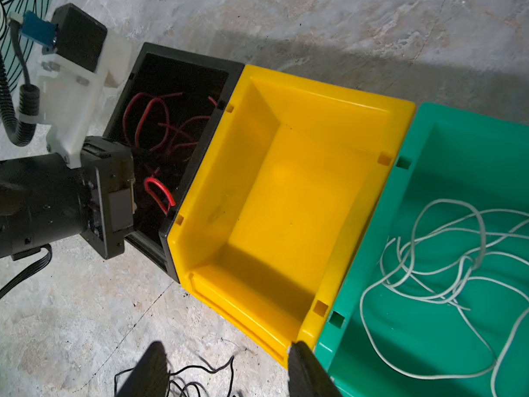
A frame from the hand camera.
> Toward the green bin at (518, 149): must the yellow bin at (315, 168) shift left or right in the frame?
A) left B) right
B) right
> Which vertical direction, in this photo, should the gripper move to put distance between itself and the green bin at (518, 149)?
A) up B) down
B) down
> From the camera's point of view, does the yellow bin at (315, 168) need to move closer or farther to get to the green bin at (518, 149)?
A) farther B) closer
B) closer
